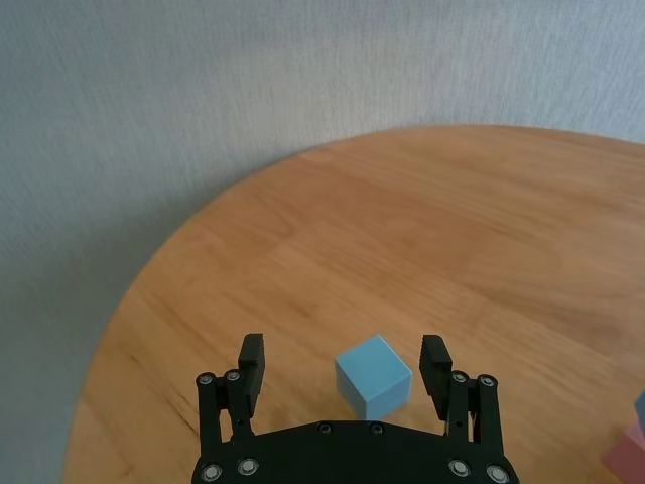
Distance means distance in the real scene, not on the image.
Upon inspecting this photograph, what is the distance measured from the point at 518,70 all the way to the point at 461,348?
0.44 meters

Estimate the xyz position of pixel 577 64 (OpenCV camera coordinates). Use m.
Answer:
(0.360, -0.252, 0.542)

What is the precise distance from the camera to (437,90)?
0.49 metres

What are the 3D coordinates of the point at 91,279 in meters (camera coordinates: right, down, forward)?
(-0.284, 0.042, 0.492)

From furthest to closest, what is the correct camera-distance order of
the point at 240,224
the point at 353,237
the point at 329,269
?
the point at 240,224
the point at 353,237
the point at 329,269

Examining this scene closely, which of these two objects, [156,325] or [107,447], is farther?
[156,325]

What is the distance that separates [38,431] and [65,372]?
0.457ft

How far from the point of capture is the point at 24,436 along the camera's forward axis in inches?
23.97

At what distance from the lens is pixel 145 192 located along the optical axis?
44.9 cm

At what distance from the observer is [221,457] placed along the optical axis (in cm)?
9.9

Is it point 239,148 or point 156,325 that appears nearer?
point 156,325

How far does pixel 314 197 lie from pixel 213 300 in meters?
0.15

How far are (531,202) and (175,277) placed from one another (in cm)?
32.2

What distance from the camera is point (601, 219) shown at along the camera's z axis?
0.34 metres

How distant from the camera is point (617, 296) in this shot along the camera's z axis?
0.27 meters

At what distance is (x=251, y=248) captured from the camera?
34.2 cm

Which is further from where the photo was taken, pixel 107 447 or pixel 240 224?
pixel 240 224

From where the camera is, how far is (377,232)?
346mm

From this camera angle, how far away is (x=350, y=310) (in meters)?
0.28

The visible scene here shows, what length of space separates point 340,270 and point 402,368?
0.12 metres

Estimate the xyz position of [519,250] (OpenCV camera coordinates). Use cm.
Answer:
(16.1, 0.4, 31.4)

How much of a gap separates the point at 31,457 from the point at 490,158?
0.82m

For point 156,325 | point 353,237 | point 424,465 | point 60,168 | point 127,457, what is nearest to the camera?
point 424,465
